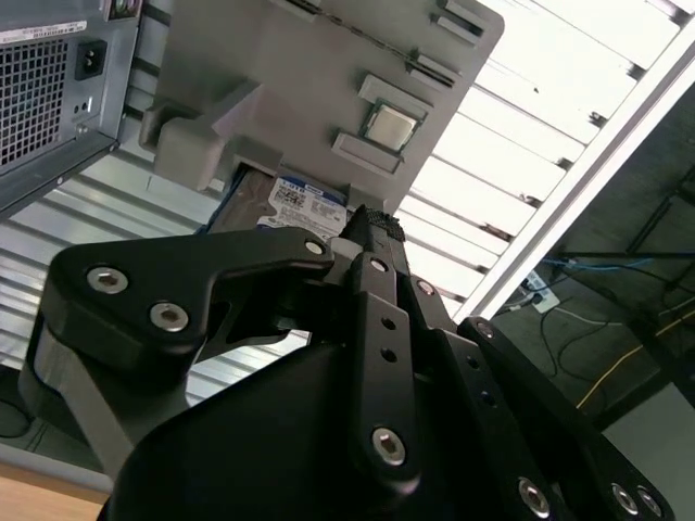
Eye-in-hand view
The distance between the lens and the spot at (359, 54) is 31.4 cm.
The distance between the lens and the spot at (603, 274) is 133.4 cm.
The distance between the lens and the spot at (693, 173) is 117.0 cm.
The distance between the lens and the spot at (191, 193) is 38.9 cm.
The distance between the lens and the spot at (346, 168) is 36.1 cm.
The distance between the lens and the spot at (74, 315) is 6.7 cm.
A straight line from the spot at (191, 193) to the spot at (603, 274) would be 134.0 cm long.
